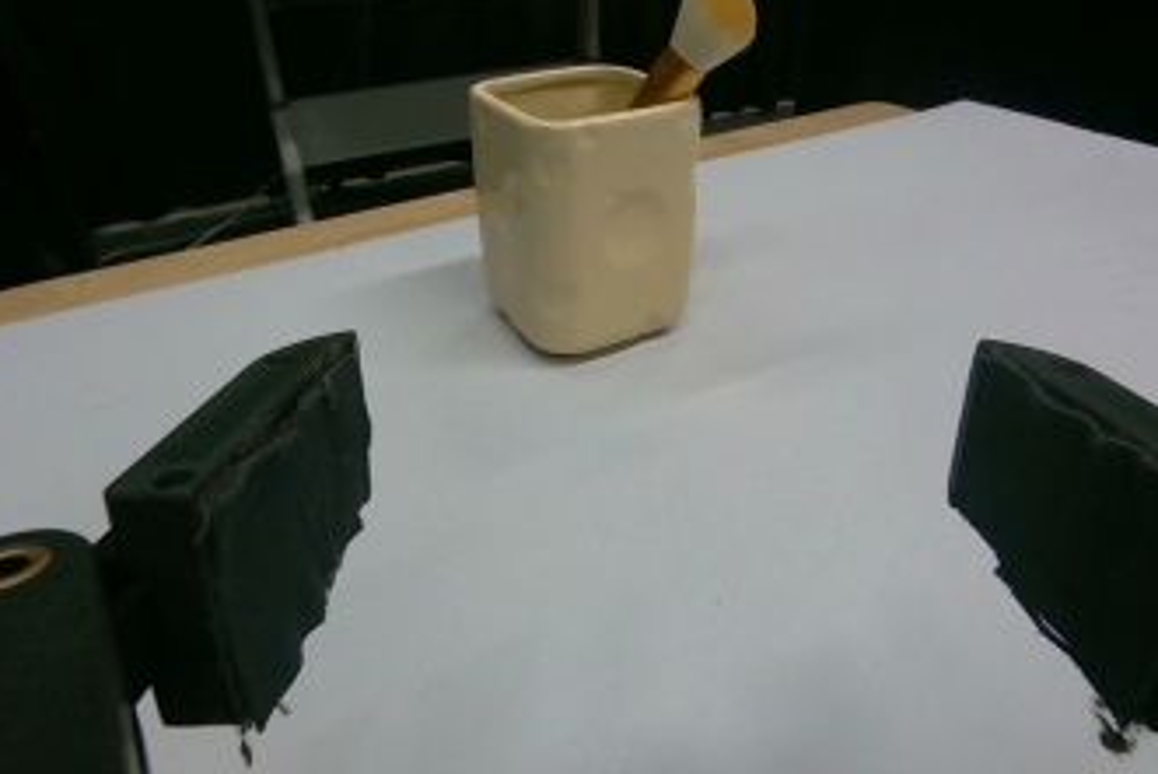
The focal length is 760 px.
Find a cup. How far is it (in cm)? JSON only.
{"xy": [582, 166], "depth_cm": 29.7}
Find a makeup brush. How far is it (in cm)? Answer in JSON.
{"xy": [718, 12], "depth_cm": 29.0}
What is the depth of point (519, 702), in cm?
21.1
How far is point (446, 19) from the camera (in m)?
1.985
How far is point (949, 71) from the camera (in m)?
1.397
